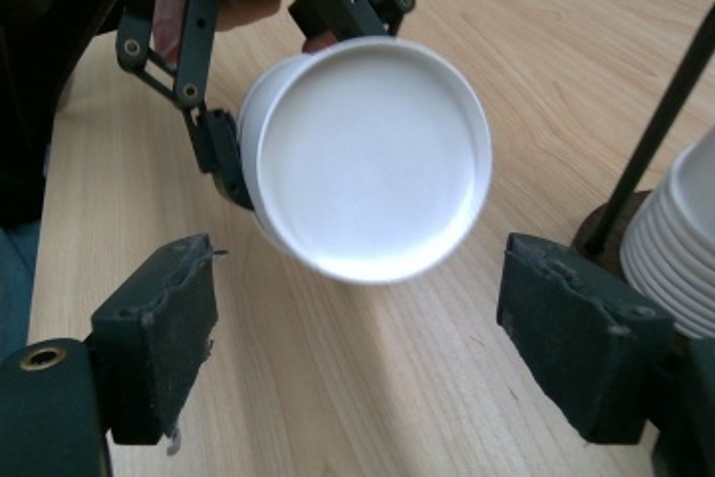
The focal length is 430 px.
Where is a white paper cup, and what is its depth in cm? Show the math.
Position in the image: (366, 134)
Edge pixels: (335, 46), (403, 277)
Span in pixels = √((403 − 335)² + (277 − 46)²) = 241 px
True span ≈ 7.0 cm
Distance from the camera = focal length × true span ÷ span in pixels = 430 × 7.0 ÷ 241 = 12.5 cm
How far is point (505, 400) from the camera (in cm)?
17.2
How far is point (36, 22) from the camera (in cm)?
34.0
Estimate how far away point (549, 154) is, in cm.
25.1
